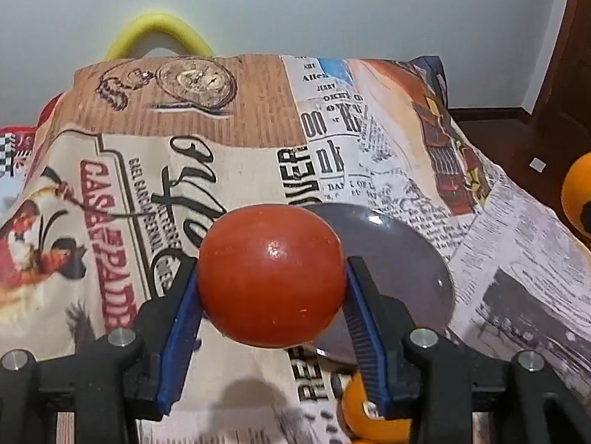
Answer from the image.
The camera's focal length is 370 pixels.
more remote of the grey plate and the glossy red tomato: the grey plate
grip width for the glossy red tomato: 0.042 metres
distance the glossy red tomato located at (272,263) to the grey plate located at (406,268): 0.289 metres
